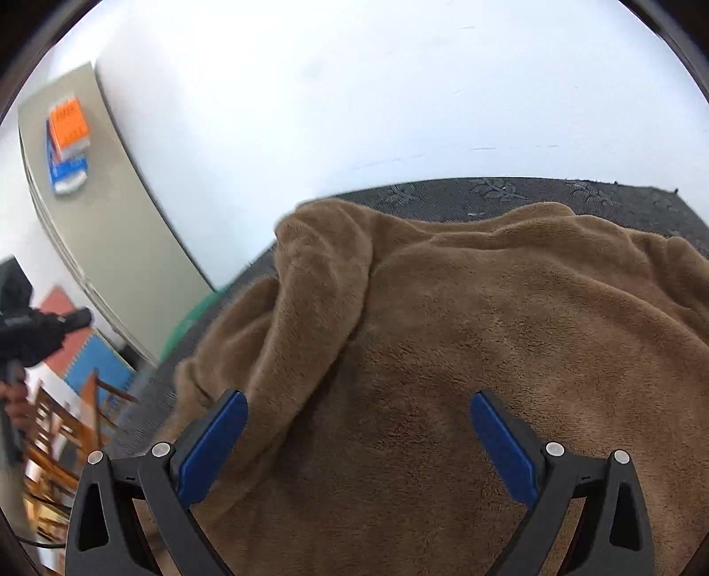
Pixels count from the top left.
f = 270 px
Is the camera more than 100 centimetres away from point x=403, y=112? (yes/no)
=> No.
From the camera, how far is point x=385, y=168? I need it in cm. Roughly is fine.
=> 52
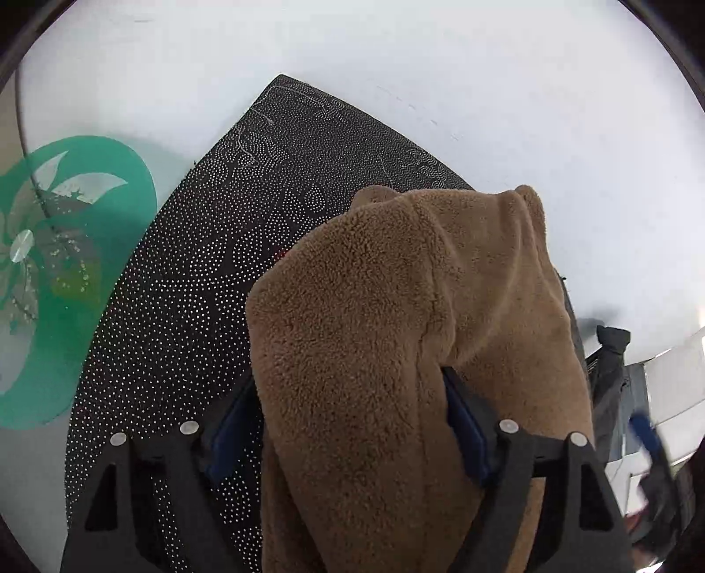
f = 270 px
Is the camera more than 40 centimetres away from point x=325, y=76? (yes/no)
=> No.
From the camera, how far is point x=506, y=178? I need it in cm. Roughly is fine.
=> 35
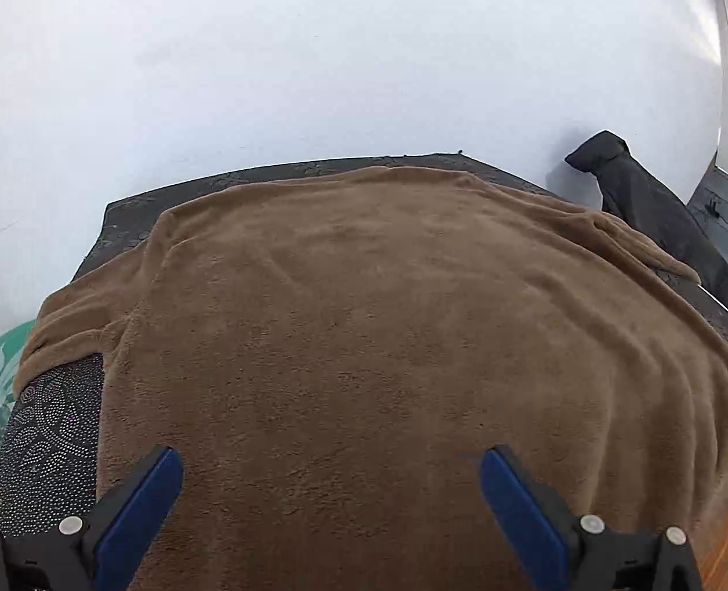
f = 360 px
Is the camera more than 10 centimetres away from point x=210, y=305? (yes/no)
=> Yes.
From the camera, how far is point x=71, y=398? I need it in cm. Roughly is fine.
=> 19
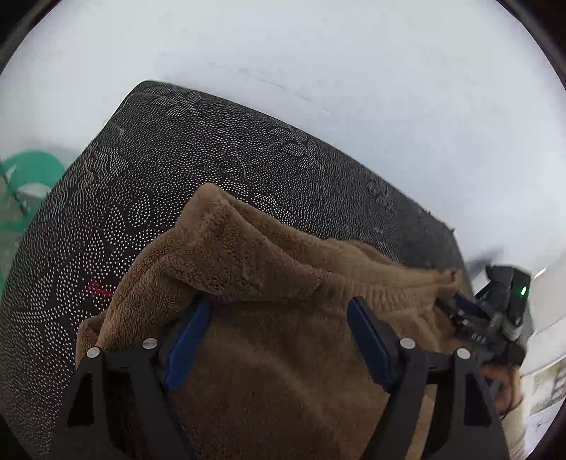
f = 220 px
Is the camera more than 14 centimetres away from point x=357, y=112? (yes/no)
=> Yes.
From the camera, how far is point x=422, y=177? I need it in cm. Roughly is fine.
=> 32
